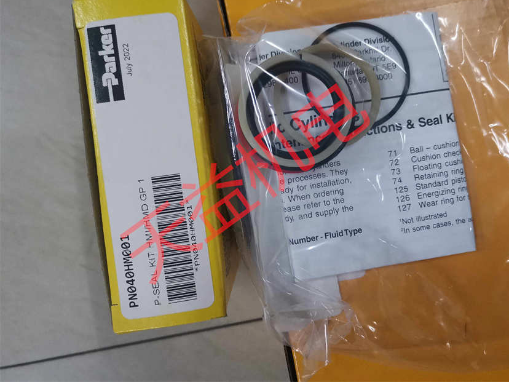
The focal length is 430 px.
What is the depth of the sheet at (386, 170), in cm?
16.6
